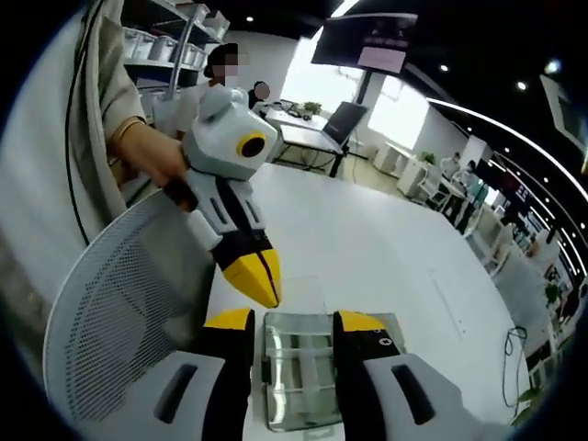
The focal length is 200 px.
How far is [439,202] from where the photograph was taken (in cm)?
277.0

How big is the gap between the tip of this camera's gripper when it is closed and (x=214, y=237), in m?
0.08

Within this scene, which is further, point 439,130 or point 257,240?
point 439,130

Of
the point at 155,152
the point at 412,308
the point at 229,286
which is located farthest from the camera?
the point at 412,308

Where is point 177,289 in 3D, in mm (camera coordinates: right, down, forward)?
(-166, 93, 230)

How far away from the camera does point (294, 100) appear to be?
383.9 cm

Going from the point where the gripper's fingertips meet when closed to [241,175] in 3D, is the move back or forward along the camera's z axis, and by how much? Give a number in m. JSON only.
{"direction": "forward", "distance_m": 0.060}

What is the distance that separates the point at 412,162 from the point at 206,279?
159.35 inches

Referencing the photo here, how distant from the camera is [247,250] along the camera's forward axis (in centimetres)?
14.7

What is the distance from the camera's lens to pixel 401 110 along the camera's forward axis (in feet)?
12.72

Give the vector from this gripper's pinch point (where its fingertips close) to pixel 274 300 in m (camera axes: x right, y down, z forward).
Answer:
(-0.020, -0.003, 0.017)

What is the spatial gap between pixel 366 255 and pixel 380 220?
8.90 inches

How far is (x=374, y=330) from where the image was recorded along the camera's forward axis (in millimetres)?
75

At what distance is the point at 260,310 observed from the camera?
276mm

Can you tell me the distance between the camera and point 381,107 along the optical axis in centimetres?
391.4

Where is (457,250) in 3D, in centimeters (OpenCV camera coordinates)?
(74.2, 11.8, 65.3)

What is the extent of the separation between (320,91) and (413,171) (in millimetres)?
2717

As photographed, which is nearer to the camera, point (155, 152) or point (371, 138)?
point (155, 152)

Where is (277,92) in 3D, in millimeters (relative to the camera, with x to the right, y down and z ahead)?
(-383, -3025, 3696)

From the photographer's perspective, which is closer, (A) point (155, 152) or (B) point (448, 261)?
(A) point (155, 152)

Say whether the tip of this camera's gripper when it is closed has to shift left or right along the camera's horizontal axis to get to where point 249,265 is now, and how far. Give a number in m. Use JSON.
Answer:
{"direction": "left", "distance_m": 0.037}

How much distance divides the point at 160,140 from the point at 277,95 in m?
4.60

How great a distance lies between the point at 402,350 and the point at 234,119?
382 mm

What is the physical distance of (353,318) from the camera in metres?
0.09

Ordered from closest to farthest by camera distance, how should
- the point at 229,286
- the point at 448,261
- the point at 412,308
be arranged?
the point at 229,286
the point at 412,308
the point at 448,261

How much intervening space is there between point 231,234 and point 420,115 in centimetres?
588.7

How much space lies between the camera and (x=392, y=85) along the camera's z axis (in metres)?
3.56
